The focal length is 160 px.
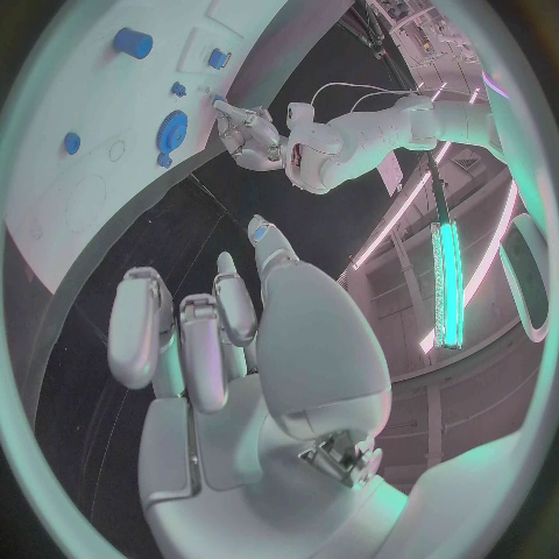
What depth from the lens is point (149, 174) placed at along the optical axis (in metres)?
0.194

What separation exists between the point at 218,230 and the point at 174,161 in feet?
2.185

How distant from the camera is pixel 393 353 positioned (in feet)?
7.182

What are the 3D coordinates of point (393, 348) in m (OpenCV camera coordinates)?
(2.086, 0.976, 2.215)

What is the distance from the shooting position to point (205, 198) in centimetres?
85.4

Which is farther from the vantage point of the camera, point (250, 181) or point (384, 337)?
point (384, 337)

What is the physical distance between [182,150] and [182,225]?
0.580 metres

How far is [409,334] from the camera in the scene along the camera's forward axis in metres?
2.058

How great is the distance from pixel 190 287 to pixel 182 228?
0.833 feet

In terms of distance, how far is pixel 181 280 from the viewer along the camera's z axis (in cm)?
72.6

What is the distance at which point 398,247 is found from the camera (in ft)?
7.023

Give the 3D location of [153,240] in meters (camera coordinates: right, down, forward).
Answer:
(-0.582, -0.150, 0.615)

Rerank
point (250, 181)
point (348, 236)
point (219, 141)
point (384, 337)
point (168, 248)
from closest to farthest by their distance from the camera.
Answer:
point (219, 141)
point (168, 248)
point (250, 181)
point (348, 236)
point (384, 337)

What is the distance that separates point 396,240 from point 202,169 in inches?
113.72

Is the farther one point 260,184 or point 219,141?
point 260,184

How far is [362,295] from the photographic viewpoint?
2.606 m

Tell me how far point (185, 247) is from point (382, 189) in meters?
1.405

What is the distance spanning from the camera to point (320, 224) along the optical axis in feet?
3.502

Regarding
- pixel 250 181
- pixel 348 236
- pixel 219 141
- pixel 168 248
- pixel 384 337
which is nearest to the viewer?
pixel 219 141

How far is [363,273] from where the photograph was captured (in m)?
2.832

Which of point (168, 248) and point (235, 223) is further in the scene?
point (235, 223)

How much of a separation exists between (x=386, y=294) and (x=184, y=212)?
3.202 m

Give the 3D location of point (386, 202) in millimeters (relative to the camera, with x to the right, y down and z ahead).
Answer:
(899, -502, 1028)
